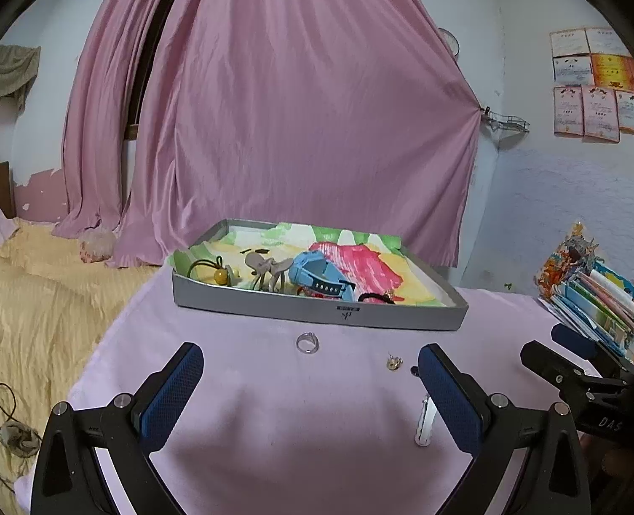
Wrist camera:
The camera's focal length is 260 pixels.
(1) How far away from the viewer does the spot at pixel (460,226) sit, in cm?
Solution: The depth is 119.7 cm.
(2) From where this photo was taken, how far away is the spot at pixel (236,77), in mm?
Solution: 829 mm, roughly.
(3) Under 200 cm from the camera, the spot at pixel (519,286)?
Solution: Yep
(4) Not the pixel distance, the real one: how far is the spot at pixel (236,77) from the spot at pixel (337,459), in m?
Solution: About 1.159 m, straight-line.
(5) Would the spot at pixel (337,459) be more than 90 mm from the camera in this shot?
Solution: Yep
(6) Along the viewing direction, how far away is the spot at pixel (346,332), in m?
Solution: That's 0.258 m.
